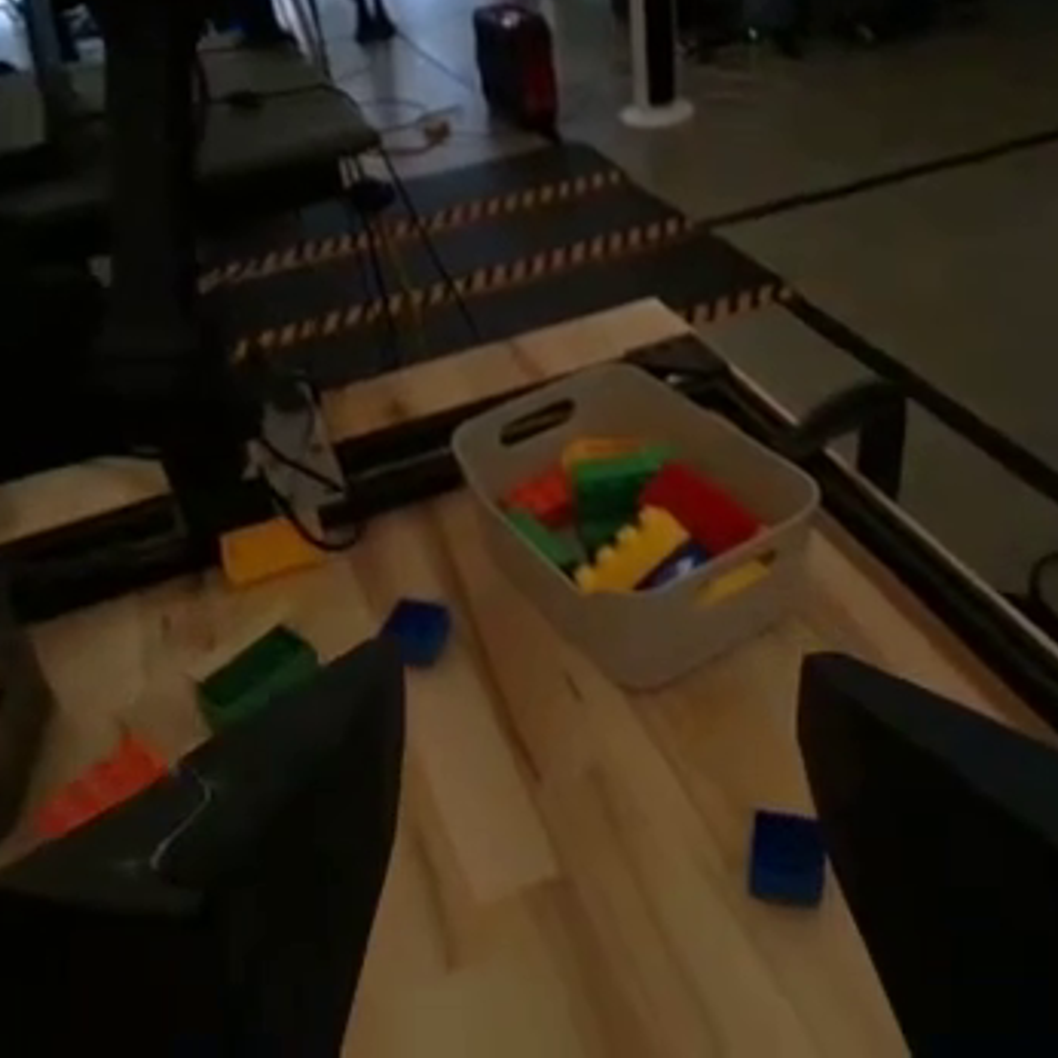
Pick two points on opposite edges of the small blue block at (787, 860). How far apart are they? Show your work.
Actual size: about 3.7 cm
Endpoints: (787, 814), (787, 903)
Size in pixels = 903 - 814 = 89 px
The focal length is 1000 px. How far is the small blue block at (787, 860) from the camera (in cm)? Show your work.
Distance from the camera = focal length * actual size / size in pixels = 1000 * 3.7 / 89 = 41.6 cm
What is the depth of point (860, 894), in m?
0.092
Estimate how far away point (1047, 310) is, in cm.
232.8
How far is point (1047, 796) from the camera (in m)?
0.071
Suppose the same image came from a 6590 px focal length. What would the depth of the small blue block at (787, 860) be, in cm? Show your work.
Distance from the camera = focal length * actual size / size in pixels = 6590 * 3.7 / 89 = 274.0 cm
